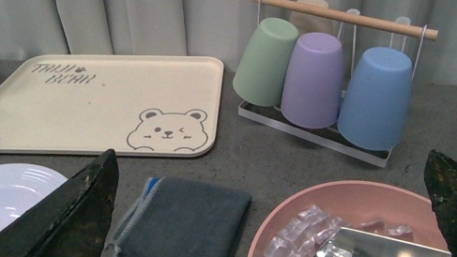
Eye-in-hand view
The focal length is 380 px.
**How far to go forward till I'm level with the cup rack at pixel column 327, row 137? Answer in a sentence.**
In the gripper's forward direction, the gap from the tips to the cup rack at pixel column 327, row 137 measures 0.329 meters.

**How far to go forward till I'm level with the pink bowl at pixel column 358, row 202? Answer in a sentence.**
In the gripper's forward direction, the gap from the tips to the pink bowl at pixel column 358, row 202 measures 0.160 meters.

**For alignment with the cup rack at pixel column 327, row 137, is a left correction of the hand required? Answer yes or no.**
no

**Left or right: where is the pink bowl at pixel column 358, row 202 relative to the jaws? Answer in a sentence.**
Aligning the TCP with the pink bowl at pixel column 358, row 202 requires a shift to the right.

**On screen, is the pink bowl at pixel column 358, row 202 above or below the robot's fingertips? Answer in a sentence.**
The pink bowl at pixel column 358, row 202 appears below the robot's fingertips in the image.

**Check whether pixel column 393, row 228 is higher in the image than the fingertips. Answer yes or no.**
No.

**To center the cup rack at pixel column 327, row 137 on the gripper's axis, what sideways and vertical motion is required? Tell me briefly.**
Move 0.122 meters right and 0.262 meters down.

